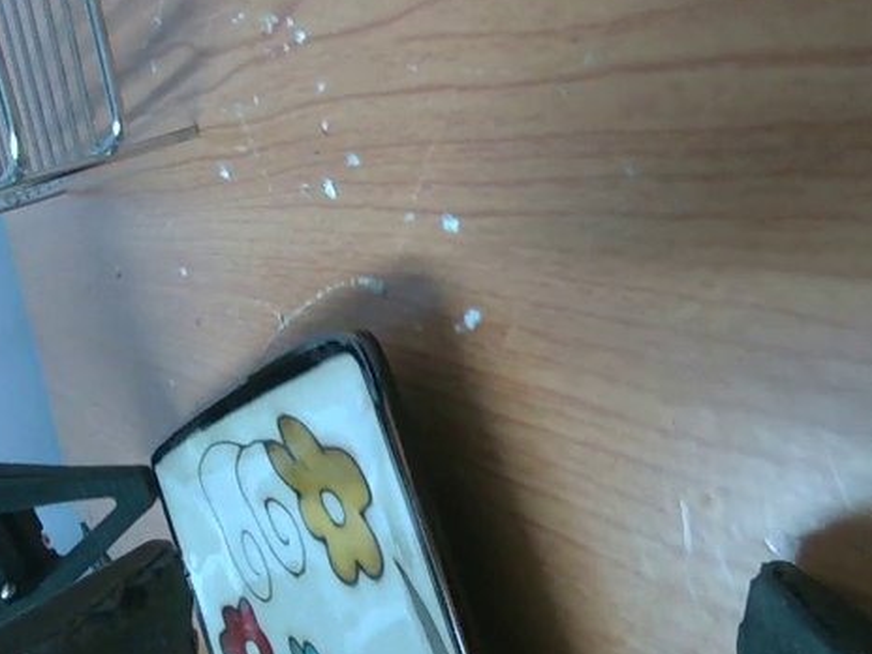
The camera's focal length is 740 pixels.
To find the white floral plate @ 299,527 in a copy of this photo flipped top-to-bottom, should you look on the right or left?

Left.

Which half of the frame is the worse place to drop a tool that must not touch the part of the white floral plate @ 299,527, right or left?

Left.

